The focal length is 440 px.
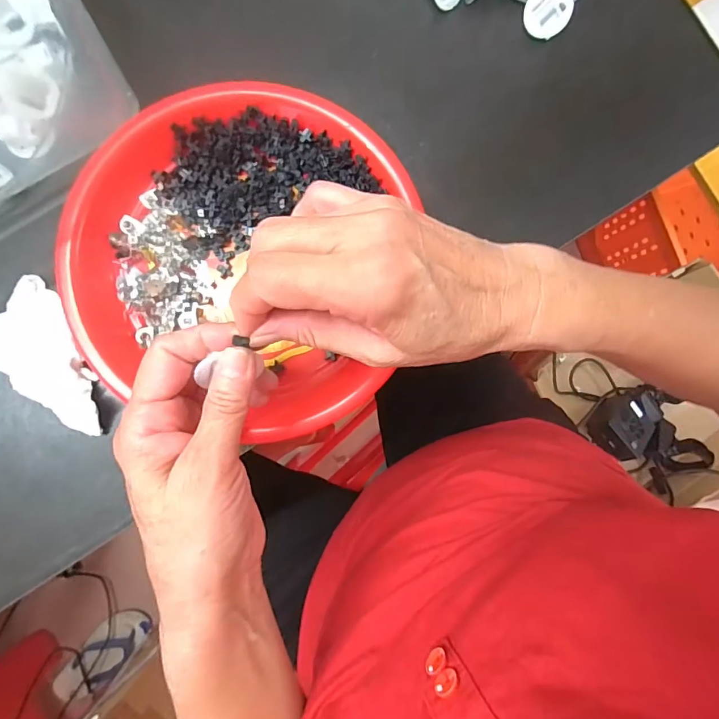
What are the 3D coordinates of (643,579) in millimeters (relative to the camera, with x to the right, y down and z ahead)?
(132, 102, 195)

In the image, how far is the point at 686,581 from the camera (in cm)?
18.3

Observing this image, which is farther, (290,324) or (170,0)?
(170,0)

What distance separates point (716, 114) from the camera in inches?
12.25

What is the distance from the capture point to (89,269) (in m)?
0.300

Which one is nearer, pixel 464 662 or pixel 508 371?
pixel 464 662

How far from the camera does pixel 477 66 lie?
1.074 feet

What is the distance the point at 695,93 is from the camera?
0.310m

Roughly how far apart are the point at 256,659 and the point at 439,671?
0.303 ft

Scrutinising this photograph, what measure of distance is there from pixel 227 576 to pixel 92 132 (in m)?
0.304

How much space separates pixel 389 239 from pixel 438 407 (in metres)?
0.400

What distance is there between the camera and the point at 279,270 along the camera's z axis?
167mm

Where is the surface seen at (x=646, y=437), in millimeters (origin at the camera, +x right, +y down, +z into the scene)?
(445, 120, 645)

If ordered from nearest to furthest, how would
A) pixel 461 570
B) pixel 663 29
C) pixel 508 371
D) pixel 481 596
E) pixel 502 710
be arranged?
1. pixel 502 710
2. pixel 481 596
3. pixel 461 570
4. pixel 663 29
5. pixel 508 371

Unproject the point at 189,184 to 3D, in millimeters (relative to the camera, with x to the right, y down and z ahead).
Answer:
(-115, -120, 308)

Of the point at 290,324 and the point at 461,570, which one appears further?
the point at 461,570

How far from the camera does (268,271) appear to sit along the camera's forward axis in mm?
168

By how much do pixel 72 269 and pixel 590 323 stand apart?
0.310 meters

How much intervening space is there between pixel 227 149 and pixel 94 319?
0.142 meters

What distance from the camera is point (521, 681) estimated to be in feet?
0.626

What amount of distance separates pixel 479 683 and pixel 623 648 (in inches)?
2.59

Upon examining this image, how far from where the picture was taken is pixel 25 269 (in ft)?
1.046

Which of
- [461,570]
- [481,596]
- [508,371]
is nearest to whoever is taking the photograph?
[481,596]
